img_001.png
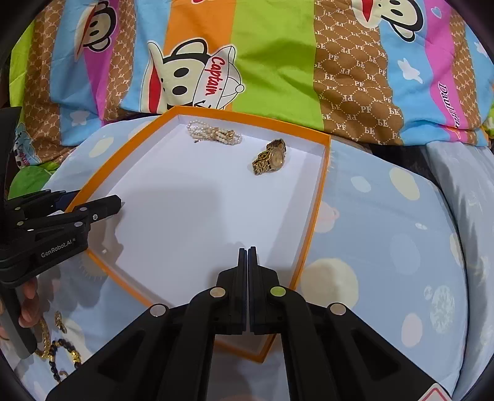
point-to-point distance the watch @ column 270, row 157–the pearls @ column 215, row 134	7.8 centimeters.
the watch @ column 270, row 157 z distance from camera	18.1 centimeters.
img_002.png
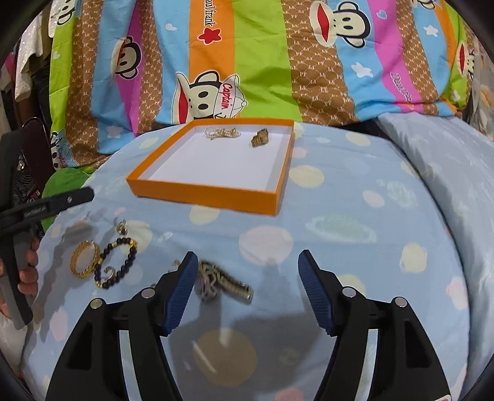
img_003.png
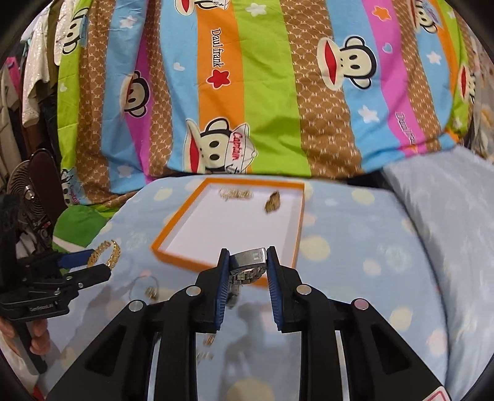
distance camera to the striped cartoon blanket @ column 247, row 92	46.8 centimeters.
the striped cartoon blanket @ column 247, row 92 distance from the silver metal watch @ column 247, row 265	50.6 centimeters.
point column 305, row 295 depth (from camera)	7.1 centimeters.
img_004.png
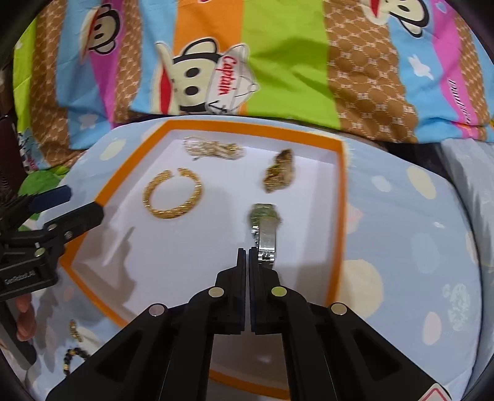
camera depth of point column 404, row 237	12.8 centimeters.
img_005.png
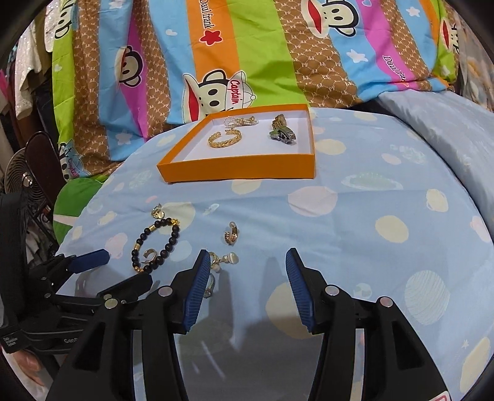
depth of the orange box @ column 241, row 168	21.7 centimeters.
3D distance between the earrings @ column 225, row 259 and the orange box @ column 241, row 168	10.9 centimeters.
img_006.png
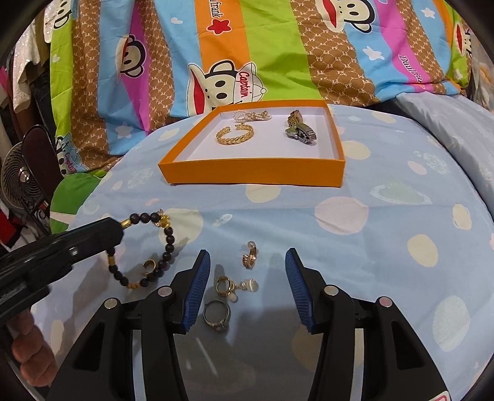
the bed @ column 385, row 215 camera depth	13.8 centimeters.
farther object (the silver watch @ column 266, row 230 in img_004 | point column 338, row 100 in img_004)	Point column 338, row 100 in img_004.
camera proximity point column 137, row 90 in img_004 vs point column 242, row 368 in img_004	Point column 242, row 368 in img_004.
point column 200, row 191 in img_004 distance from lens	17.4 centimeters.
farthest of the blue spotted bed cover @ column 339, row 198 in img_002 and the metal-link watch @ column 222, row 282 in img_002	The blue spotted bed cover.
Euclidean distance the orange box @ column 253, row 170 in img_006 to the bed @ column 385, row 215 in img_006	13.4 centimeters.
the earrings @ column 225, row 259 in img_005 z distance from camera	15.4 centimeters.
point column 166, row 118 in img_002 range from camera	48.6 centimeters.
